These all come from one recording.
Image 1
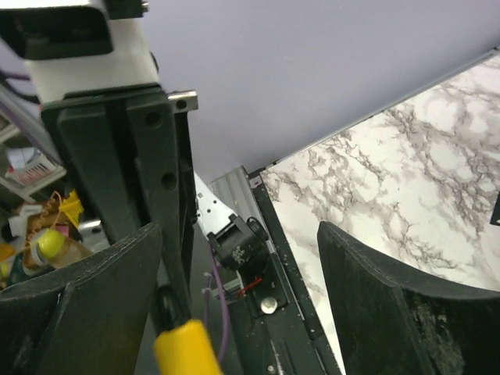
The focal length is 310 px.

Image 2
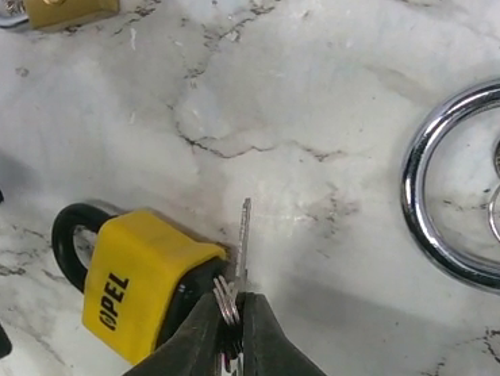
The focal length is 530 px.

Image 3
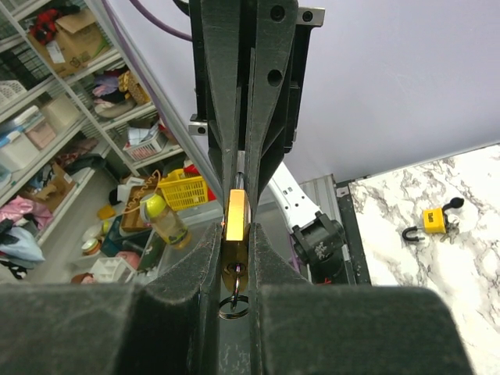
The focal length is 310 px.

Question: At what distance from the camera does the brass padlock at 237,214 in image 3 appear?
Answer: 0.130 m.

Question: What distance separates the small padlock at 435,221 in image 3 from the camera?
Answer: 0.569 m.

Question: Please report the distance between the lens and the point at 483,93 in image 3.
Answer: 0.654 m.

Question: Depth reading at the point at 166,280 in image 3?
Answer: 0.081 m.

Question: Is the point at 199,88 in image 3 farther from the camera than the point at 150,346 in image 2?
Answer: Yes.

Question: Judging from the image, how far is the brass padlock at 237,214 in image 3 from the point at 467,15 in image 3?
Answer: 0.685 m.

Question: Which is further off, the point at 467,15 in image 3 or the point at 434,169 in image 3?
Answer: The point at 434,169 in image 3.

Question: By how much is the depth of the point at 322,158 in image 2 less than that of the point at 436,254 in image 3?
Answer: 0.389 m.

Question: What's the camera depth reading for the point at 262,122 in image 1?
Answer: 0.738 m.

